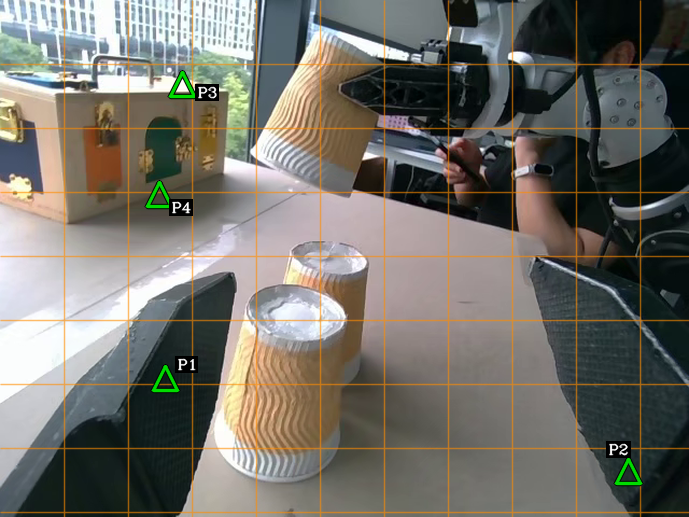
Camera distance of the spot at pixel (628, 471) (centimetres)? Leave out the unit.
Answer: 6.7
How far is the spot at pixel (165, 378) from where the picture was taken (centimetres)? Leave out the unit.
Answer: 6.6
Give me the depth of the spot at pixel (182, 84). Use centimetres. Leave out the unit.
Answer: 59.9
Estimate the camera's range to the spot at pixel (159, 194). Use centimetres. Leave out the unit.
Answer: 57.4
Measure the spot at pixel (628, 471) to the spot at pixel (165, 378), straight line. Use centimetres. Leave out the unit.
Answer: 7.4
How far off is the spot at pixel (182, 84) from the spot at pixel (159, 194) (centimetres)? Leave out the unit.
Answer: 16.3
